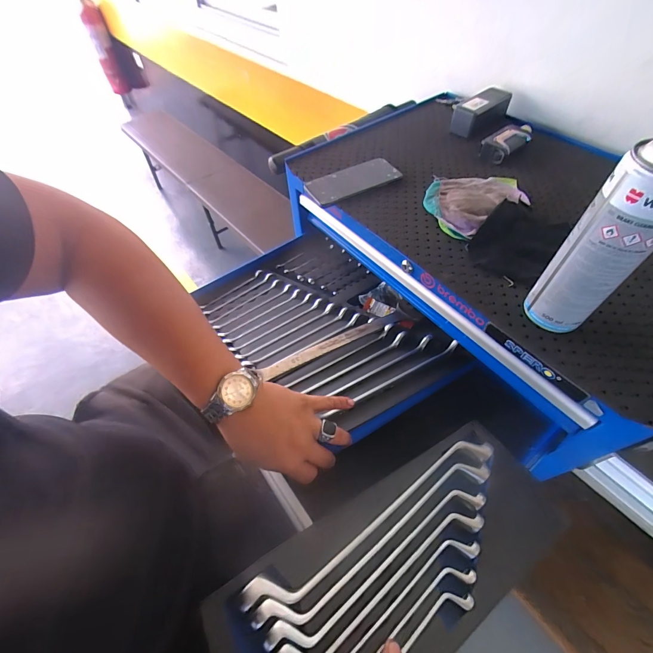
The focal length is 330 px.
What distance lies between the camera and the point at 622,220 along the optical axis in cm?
27.8

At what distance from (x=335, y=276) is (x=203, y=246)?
1.713 meters

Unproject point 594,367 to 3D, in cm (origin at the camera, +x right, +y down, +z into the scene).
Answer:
(29.5, 4.6, 36.6)

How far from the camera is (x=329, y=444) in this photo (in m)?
0.383

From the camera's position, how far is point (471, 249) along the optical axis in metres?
0.473

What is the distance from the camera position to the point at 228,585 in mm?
289

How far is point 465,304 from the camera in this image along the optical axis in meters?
0.448

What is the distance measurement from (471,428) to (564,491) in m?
0.990

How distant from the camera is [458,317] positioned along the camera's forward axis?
47.9cm

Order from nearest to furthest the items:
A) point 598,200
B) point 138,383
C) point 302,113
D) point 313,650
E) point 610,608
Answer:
1. point 313,650
2. point 598,200
3. point 138,383
4. point 610,608
5. point 302,113

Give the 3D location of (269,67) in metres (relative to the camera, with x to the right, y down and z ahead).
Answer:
(-0.247, -1.121, 1.438)

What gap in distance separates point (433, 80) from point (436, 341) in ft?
3.928

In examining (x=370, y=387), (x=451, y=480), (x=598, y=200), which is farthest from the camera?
(x=370, y=387)

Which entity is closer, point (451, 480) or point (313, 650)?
point (313, 650)

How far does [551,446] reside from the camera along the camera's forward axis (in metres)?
0.466

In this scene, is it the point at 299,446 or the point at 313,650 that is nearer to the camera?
the point at 313,650

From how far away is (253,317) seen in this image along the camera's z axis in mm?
633

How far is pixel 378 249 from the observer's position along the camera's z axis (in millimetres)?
546

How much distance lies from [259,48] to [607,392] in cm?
178.4

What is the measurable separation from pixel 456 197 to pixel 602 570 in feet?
3.815

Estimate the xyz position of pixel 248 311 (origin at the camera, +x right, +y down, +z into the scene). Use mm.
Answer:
(-154, -30, 650)

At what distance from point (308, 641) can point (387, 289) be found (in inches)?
20.58

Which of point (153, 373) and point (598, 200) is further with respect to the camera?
point (153, 373)
